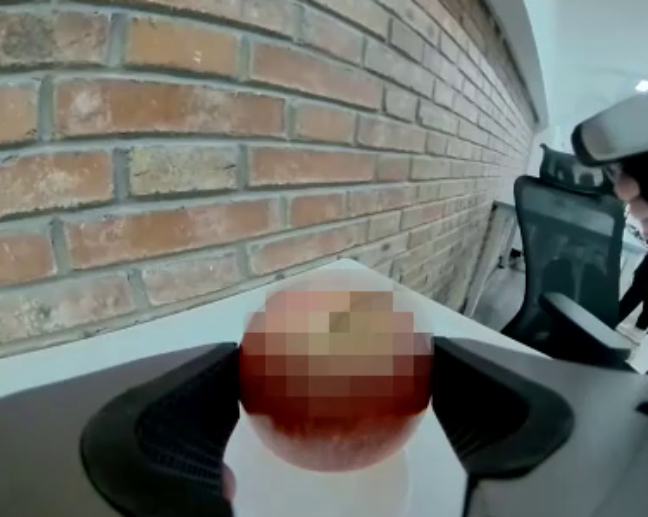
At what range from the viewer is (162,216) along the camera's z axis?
228 millimetres

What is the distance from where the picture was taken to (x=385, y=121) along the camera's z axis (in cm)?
38.8

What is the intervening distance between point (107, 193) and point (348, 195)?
1.029 ft

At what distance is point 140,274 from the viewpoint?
233 mm

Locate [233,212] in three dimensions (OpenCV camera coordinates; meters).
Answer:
(-0.101, -0.049, 0.279)

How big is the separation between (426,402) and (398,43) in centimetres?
49.0

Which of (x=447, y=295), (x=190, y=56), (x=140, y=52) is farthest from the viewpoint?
(x=447, y=295)

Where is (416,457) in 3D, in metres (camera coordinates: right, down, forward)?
(0.068, 0.155, 0.171)

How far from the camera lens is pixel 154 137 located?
0.193 meters

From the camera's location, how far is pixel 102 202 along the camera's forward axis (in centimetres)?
18.6

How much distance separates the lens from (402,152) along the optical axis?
1.486 ft

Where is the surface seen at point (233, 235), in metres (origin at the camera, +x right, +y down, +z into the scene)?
(-0.104, -0.025, 0.290)

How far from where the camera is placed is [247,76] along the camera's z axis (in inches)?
8.76

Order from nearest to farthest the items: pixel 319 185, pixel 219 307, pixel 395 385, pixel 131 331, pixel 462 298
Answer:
pixel 395 385 < pixel 131 331 < pixel 219 307 < pixel 319 185 < pixel 462 298

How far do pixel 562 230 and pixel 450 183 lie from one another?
443 millimetres

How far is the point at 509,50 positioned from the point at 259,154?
3.948 ft

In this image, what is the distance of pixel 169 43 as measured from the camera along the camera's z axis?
0.164m

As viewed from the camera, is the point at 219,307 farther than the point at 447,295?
No

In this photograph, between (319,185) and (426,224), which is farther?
(426,224)

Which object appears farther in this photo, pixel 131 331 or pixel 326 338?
pixel 131 331

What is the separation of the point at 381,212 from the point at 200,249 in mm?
329

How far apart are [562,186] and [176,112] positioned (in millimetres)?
1099

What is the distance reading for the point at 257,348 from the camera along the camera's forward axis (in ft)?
0.256
